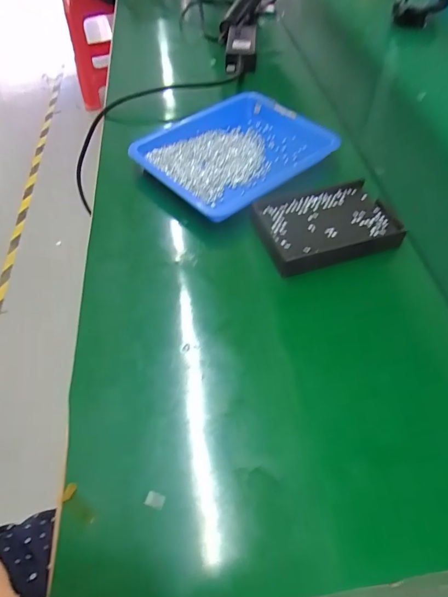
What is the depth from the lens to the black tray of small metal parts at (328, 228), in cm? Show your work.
Edges: (266, 249), (394, 215)
Physical size parallel to the image plane ≈ 14.0 cm
Apparent size = √((394 - 266)² + (249 - 215)²) = 132 px
Focal length ≈ 380 px
Distance from the camera = focal length × physical size / apparent size = 380 × 14.0 / 132 = 40.3 cm
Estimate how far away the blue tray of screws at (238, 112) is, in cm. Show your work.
Edges: (128, 153), (339, 138)
Physical size parallel to the image plane ≈ 26.8 cm
Apparent size = √((339 - 128)² + (153 - 138)²) = 212 px
Distance from the camera = focal length × physical size / apparent size = 380 × 26.8 / 212 = 48.0 cm
